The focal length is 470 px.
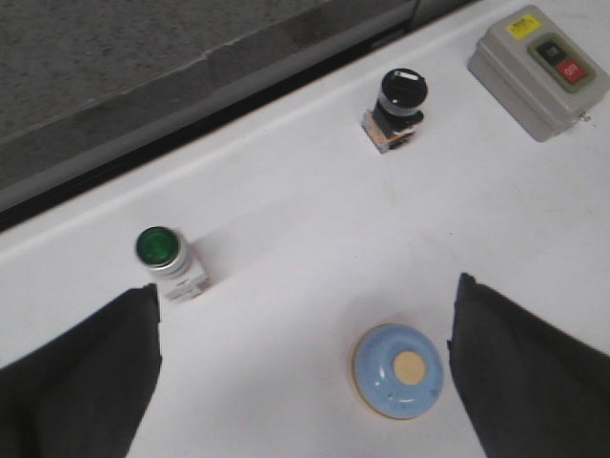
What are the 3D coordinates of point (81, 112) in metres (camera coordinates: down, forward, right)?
(-0.056, 0.275, -0.131)

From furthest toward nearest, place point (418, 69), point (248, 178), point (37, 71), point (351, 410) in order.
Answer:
point (418, 69)
point (248, 178)
point (351, 410)
point (37, 71)

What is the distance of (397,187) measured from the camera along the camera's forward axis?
0.38 metres

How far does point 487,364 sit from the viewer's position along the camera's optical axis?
0.09 metres

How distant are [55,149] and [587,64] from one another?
1.307 ft

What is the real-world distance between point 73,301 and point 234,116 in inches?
7.36

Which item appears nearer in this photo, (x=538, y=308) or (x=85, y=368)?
(x=85, y=368)

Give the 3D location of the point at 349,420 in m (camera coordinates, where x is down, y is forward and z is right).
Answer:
(0.139, 0.308, 0.029)

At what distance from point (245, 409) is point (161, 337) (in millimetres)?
74

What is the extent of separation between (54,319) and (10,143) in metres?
0.12

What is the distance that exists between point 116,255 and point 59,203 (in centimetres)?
6.0

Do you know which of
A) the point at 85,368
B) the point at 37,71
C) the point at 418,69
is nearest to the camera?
the point at 85,368

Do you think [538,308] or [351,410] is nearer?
[351,410]

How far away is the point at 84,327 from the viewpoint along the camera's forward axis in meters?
0.09

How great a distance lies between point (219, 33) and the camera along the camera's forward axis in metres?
0.30

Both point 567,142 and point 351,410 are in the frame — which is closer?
point 351,410

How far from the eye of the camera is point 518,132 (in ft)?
1.36

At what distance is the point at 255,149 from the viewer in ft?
1.26

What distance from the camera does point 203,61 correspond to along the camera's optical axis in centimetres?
29.8

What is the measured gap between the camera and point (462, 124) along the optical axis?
0.41 metres

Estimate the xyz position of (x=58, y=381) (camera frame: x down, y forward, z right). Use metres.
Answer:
(0.025, 0.069, -0.036)

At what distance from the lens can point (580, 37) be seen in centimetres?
46.4

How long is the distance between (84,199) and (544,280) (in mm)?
354
